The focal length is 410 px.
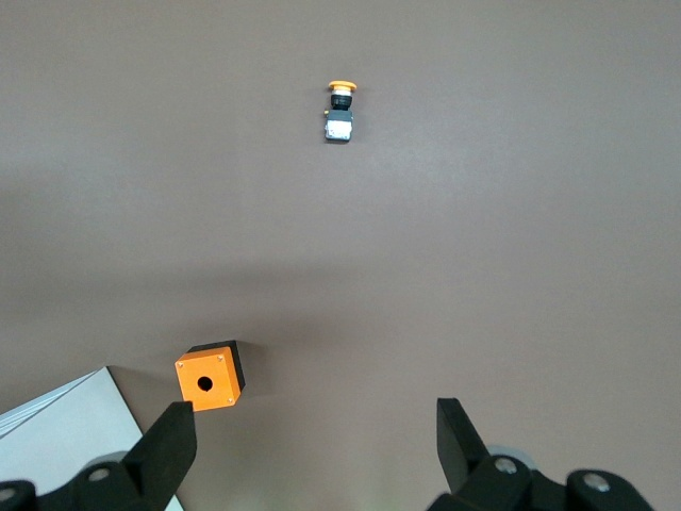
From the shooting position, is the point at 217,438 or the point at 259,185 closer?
the point at 259,185

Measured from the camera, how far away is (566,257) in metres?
0.613

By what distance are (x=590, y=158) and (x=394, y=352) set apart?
0.406 m

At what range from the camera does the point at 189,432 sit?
0.479 feet

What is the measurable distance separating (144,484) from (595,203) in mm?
663

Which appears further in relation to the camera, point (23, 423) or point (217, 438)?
point (217, 438)

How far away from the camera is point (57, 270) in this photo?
62.7 centimetres

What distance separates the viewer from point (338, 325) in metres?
0.633

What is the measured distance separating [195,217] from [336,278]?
0.230 metres

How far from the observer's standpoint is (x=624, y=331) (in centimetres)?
62.7

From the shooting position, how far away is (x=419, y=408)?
65.0cm

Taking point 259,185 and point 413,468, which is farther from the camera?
point 413,468

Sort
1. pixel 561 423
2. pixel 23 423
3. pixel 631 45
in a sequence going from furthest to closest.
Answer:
pixel 561 423 → pixel 631 45 → pixel 23 423

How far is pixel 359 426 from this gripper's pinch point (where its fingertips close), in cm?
53.6

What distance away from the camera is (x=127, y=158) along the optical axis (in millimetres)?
603

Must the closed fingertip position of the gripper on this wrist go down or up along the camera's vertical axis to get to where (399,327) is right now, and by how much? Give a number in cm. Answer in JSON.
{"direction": "down", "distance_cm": 4.8}

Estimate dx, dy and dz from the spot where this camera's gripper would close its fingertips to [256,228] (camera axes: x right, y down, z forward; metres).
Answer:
(-0.117, -0.103, 0.451)

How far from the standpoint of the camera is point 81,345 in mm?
643

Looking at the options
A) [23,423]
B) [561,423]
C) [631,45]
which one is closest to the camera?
[23,423]

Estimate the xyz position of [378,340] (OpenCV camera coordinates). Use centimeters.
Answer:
(5.4, 12.8, 63.5)

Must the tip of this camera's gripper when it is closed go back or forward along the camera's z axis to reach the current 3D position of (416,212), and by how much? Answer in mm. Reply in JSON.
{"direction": "forward", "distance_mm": 443}

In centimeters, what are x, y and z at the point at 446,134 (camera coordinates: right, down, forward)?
(14.9, -17.6, 59.1)

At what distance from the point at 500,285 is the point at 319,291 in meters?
0.273

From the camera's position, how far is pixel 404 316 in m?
0.630

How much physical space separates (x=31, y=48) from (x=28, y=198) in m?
0.214

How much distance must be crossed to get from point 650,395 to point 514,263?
1.010 feet

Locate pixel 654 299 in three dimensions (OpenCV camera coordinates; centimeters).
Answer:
(47.4, 6.5, 61.9)
